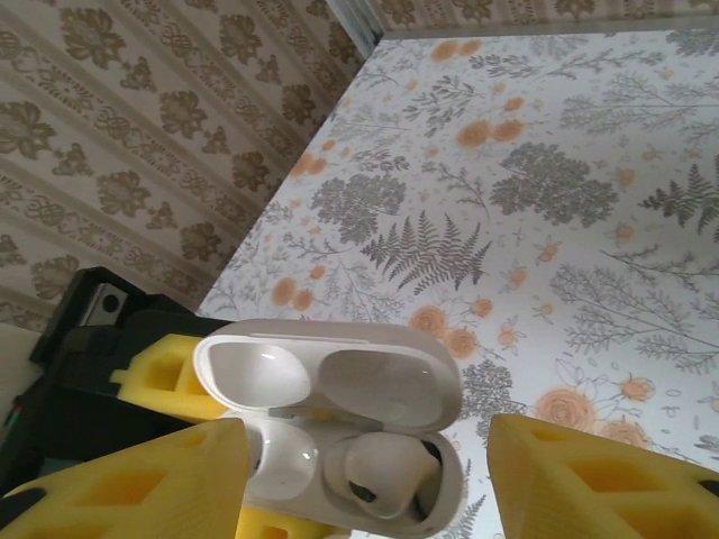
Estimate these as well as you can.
end effector lateral offset to the earbud at (388, 472)	4 millimeters right.
offset from gripper axis to the charging case at (363, 376)	1 millimeter left; 16 millimeters up.
